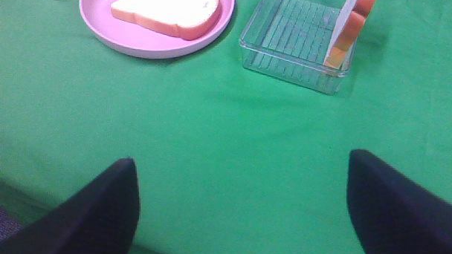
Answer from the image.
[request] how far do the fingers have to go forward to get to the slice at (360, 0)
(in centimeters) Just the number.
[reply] 29.6
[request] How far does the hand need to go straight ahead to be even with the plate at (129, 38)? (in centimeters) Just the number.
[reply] 37.8
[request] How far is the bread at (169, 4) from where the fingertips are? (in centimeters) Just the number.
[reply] 41.4
